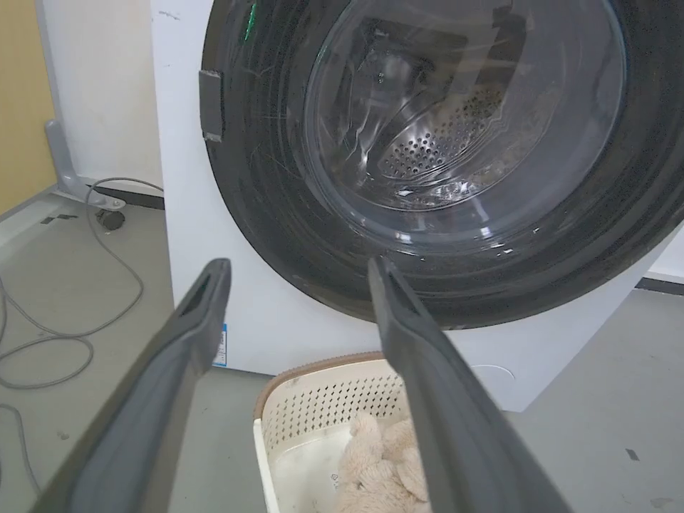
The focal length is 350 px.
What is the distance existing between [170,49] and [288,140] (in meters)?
0.139

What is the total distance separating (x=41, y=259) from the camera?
2.432ft

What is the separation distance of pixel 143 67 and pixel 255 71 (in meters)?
0.688

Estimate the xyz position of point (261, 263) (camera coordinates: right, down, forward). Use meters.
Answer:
(-0.106, 0.011, 0.452)

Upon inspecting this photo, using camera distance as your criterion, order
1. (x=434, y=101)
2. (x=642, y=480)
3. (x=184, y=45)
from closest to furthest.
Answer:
(x=184, y=45) < (x=434, y=101) < (x=642, y=480)

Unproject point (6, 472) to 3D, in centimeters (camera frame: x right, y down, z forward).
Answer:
(-45.5, 29.7, 41.3)

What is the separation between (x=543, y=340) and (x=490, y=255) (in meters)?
0.192

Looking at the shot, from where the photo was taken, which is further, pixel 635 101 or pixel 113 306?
pixel 113 306

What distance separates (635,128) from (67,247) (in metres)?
1.072

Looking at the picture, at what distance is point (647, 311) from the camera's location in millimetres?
1035

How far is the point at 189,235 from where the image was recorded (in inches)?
16.78

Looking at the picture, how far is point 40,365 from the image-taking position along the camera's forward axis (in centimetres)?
54.5

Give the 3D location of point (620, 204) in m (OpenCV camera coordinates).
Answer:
(0.287, -0.053, 0.376)

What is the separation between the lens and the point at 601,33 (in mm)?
322

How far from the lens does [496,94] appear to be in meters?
0.381

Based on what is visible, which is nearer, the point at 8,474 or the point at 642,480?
the point at 8,474

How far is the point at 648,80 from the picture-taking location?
0.323 meters

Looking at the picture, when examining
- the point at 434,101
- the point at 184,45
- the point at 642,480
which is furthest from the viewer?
the point at 642,480

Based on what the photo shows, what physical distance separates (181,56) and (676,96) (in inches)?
17.81

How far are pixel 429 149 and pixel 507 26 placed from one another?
13.9 cm

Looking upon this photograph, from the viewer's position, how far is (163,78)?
1.047 ft

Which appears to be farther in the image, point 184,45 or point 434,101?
point 434,101

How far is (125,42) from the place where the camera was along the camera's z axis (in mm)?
747
